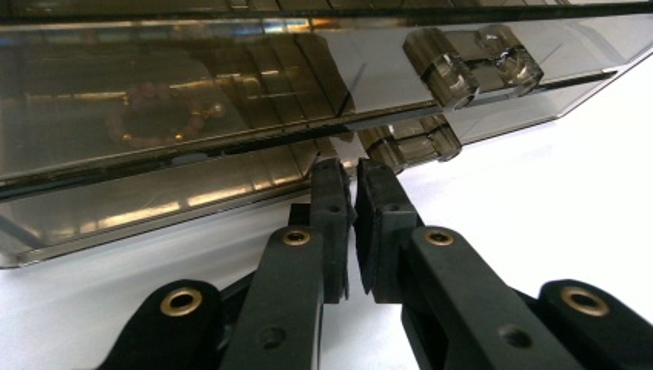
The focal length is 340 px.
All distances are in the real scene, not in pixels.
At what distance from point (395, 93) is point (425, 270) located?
0.045 m

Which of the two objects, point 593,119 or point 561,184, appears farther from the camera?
point 593,119

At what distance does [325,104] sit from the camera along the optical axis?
77 millimetres

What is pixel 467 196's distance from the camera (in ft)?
0.439

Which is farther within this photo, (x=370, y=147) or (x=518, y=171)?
(x=518, y=171)

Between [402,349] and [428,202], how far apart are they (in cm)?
5.2

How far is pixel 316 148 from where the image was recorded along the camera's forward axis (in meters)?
0.086

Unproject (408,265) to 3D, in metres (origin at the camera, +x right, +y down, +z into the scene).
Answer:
(0.017, 0.017, 0.069)

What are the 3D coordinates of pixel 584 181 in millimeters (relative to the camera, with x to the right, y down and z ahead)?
(126, -2, 162)

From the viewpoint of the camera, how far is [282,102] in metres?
0.070

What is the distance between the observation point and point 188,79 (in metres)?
0.055

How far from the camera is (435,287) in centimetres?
5.7

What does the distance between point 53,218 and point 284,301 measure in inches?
1.99

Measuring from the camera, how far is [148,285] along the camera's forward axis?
86 mm

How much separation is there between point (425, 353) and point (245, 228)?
0.059 m

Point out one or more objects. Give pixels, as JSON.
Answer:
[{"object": "bead bracelet", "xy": [157, 116]}]

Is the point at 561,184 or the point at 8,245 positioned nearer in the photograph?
the point at 8,245

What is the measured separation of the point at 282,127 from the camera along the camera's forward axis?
78 millimetres
